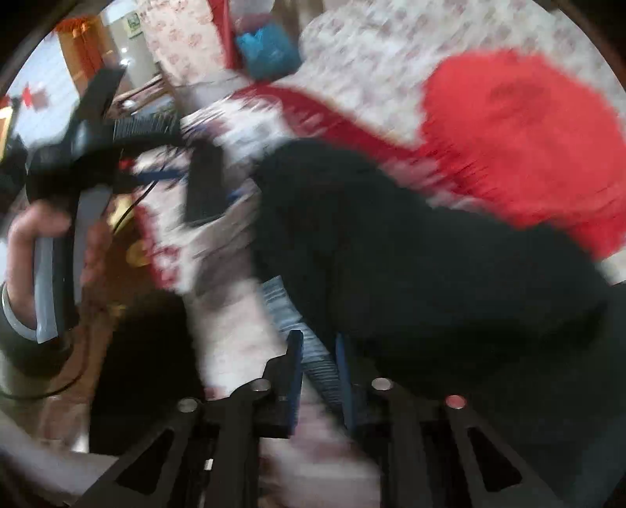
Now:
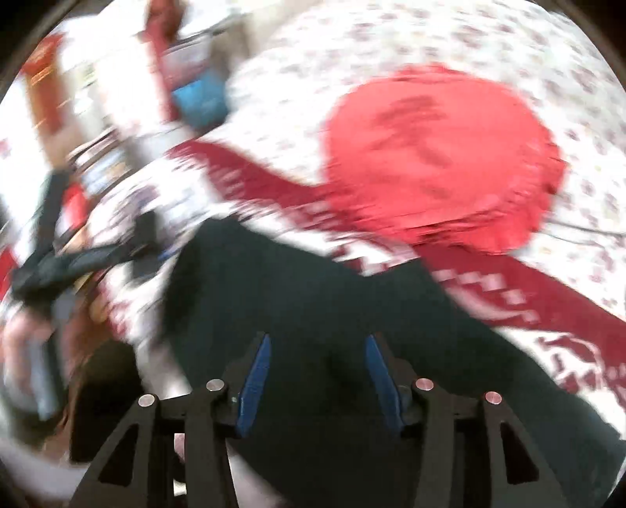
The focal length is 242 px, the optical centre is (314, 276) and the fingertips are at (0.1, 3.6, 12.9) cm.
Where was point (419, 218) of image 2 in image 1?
[536, 200]
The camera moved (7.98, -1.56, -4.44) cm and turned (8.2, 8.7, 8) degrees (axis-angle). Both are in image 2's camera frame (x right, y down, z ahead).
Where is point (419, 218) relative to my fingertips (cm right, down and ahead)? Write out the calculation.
In image 1: (536, 200)
Lens distortion: too large to triangulate
Depth by eye ≈ 28.1 cm
Right of the camera ≈ 13.4 cm
Down from the camera ≈ -7.4 cm
From the fingertips = (right, down, depth) − fingertips = (13.4, -7.4, 28.1) − (0.1, 3.6, 12.9) = (13.3, -11.0, 15.2) cm
Would the fingertips close on that exact spot? no
